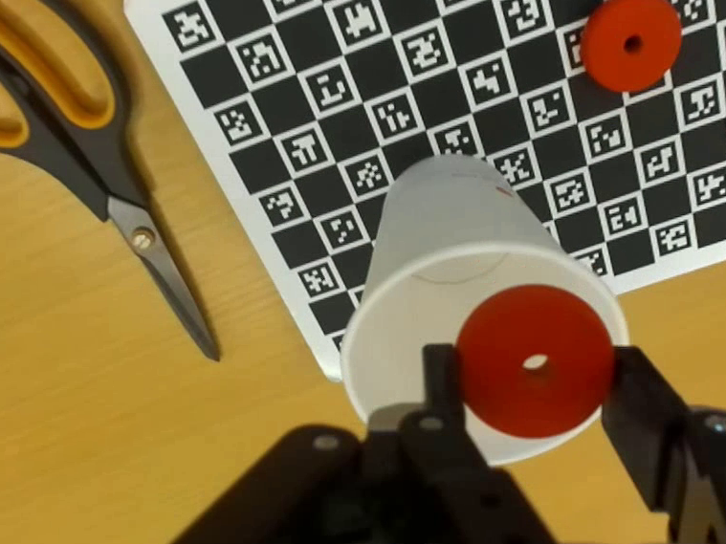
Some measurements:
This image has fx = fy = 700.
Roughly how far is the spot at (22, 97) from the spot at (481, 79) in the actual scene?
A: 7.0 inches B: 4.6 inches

A

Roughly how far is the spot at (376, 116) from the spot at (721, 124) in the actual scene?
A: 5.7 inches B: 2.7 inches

A

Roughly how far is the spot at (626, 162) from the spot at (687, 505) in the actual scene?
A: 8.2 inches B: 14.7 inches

A

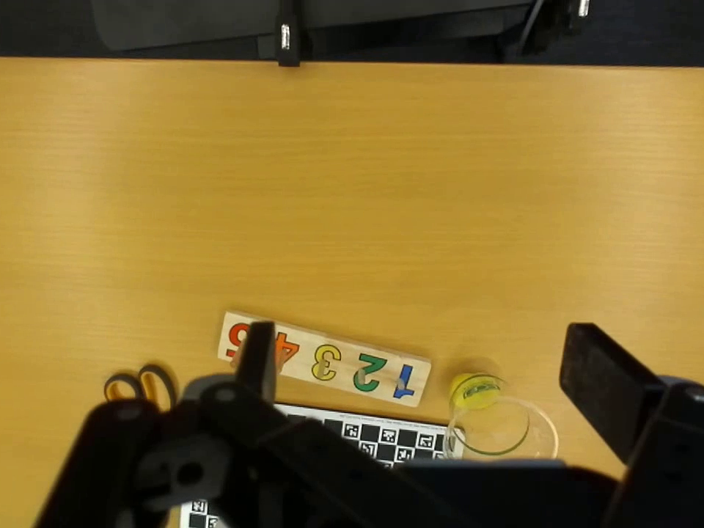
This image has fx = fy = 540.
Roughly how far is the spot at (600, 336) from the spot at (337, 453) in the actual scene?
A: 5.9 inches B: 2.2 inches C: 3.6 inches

C

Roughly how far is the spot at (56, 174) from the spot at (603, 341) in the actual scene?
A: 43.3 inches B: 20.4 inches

B

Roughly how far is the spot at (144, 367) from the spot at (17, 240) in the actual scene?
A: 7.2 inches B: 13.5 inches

A

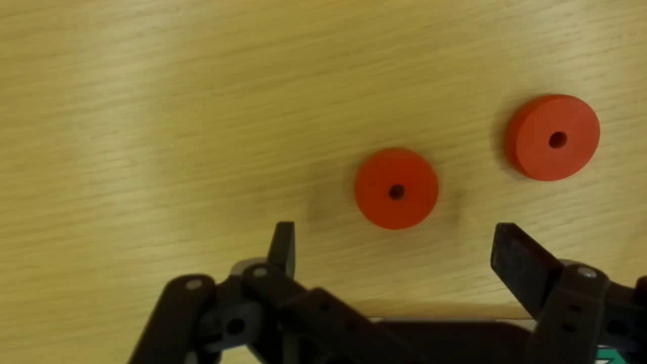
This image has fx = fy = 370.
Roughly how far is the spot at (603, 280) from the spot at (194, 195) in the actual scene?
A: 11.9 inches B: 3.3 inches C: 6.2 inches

C

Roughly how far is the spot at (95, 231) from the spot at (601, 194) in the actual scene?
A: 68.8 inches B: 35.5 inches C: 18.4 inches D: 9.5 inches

D

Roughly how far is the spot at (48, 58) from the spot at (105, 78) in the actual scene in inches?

0.9 inches

